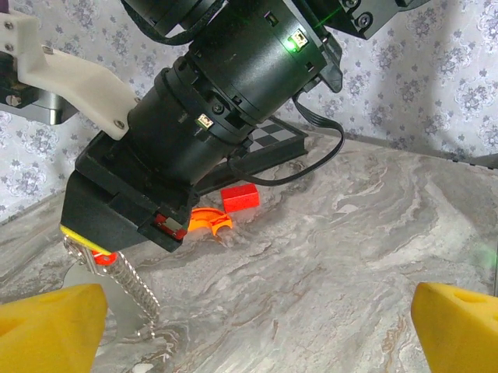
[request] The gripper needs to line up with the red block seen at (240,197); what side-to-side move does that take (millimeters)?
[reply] 27 mm to the left
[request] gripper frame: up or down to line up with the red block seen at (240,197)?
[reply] down
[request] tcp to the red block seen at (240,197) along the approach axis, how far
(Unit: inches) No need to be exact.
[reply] 15 in
